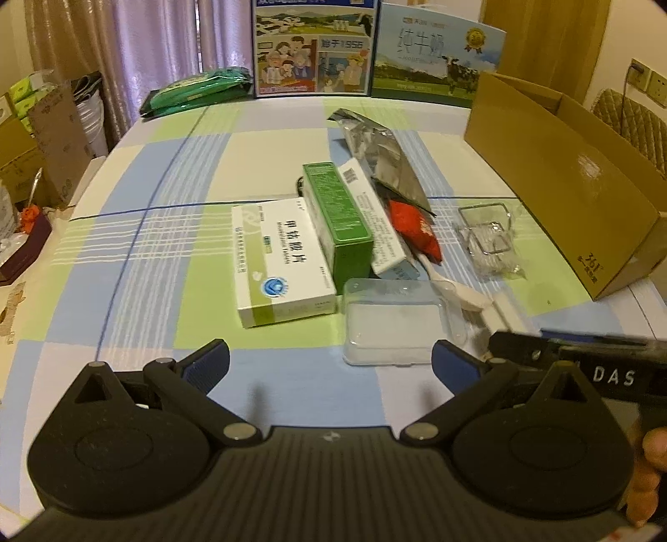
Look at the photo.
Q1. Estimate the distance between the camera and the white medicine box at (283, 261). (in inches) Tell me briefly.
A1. Close to 9.4 inches.

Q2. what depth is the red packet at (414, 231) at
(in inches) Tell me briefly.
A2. It's roughly 10.0 inches from the lens.

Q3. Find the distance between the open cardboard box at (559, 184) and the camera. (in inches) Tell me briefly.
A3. It's roughly 11.1 inches from the lens.

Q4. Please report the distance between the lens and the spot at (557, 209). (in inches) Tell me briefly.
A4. 11.5 inches from the camera.

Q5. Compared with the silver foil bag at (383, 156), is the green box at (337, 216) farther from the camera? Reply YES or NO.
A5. NO

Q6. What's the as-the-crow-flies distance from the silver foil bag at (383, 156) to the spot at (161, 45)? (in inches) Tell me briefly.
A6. Just about 57.0 inches.

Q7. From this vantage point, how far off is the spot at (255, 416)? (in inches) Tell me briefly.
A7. Looks like 7.2 inches.

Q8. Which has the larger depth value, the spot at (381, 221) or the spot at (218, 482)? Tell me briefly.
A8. The farther one is the spot at (381, 221).

